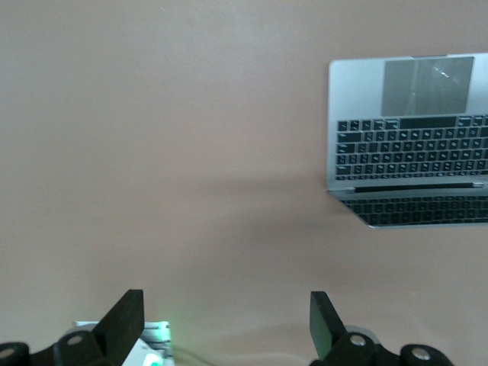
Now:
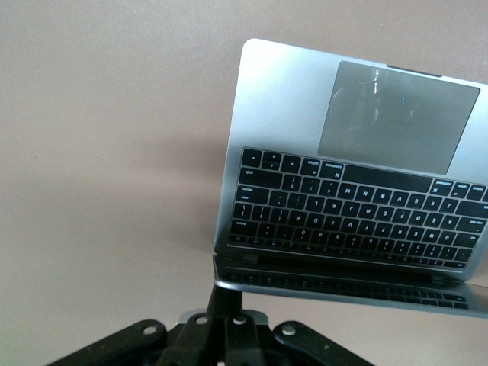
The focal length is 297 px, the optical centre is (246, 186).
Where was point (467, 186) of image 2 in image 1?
[481, 117]
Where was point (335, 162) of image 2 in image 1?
[392, 119]
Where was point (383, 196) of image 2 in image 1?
[427, 134]
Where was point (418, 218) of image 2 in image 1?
[453, 144]
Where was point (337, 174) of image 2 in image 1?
[395, 126]
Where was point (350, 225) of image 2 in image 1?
[409, 156]
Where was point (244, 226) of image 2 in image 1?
[343, 169]
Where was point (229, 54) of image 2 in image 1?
[322, 72]
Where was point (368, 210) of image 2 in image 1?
[419, 145]
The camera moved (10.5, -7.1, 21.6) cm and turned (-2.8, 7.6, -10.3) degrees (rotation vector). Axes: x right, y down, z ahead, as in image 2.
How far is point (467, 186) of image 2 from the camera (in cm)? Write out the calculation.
In image 1: (481, 117)
Lens distortion: small
Without the rotation = (481, 117) rotated by (2.8, -7.6, 10.3) degrees = (433, 145)
Disparity in y = 145 - 186 = -41 px
Pixels from centre = 145 - 186 = -41 px
Depth = (focal length * move down - pixels from centre * move ahead) / disparity = (297 * (-7.1) - (-41) * 21.6) / (-41) = (-2108.7 - (-885.6)) / (-41) = -1223.1 / (-41) = 29.8 cm
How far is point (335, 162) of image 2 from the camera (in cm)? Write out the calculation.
In image 1: (392, 119)
Lens distortion: small
Without the rotation = (392, 119) rotated by (2.8, -7.6, 10.3) degrees = (357, 130)
Disparity in y = 130 - 162 = -32 px
Pixels from centre = 130 - 186 = -56 px
Depth = (focal length * move down - pixels from centre * move ahead) / disparity = (297 * (-7.1) - (-56) * 21.6) / (-32) = (-2108.7 - (-1209.6)) / (-32) = -899.1 / (-32) = 28.1 cm
